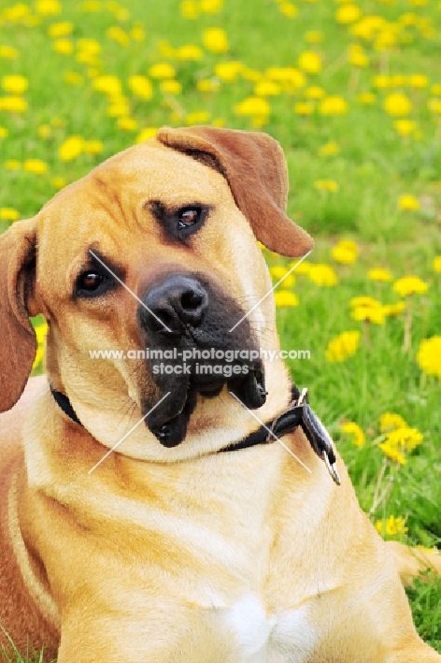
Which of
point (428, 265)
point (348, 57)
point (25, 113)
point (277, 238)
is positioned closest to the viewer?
point (277, 238)

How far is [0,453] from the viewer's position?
146 inches

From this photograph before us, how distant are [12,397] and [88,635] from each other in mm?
743

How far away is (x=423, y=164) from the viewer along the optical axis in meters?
7.05

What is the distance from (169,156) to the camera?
11.0 ft

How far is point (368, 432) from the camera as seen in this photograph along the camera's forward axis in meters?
4.41

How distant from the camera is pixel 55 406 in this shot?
3.23 metres

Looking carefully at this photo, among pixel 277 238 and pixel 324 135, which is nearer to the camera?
pixel 277 238

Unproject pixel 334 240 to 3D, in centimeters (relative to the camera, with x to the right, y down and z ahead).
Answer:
(65, -52, 633)

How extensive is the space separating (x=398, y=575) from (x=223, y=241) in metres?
1.16

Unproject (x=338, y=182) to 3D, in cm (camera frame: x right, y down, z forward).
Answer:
(72, -90, 672)

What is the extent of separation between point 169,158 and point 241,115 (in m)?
4.34

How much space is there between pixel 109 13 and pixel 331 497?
272 inches

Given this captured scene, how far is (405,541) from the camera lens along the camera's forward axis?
382 cm

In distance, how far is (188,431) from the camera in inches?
121

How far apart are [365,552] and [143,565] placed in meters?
0.66

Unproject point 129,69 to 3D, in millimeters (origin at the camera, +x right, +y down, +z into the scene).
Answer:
(-653, -1872, 7918)

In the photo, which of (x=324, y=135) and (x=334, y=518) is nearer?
(x=334, y=518)

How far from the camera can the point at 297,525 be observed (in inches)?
121

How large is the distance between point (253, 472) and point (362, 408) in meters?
1.46

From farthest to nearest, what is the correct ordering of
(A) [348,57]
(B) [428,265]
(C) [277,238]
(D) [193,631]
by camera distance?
(A) [348,57]
(B) [428,265]
(C) [277,238]
(D) [193,631]

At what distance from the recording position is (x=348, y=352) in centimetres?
468
